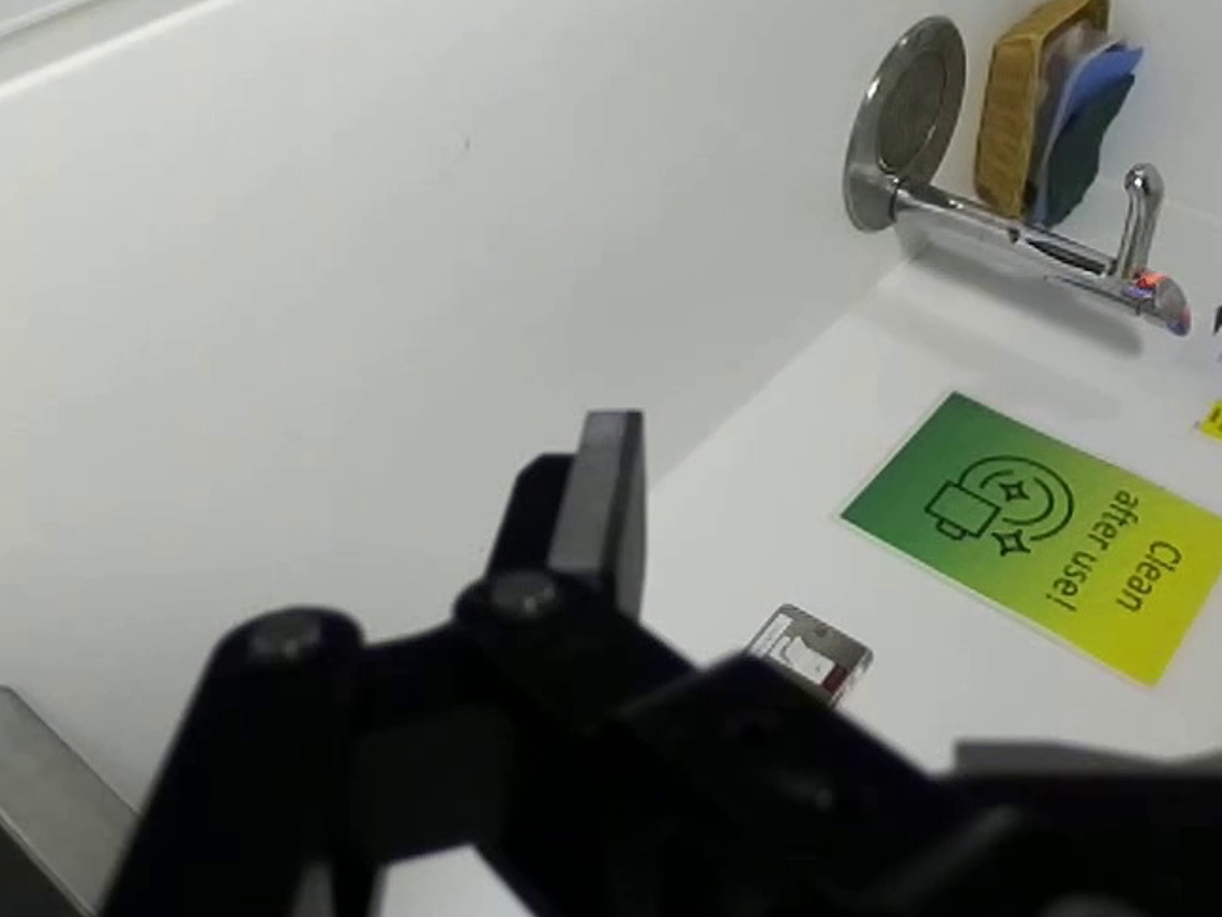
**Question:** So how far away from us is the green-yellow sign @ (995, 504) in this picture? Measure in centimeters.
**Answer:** Approx. 114.4 cm

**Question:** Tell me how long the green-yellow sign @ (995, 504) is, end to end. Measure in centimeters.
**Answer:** Approx. 28.6 cm

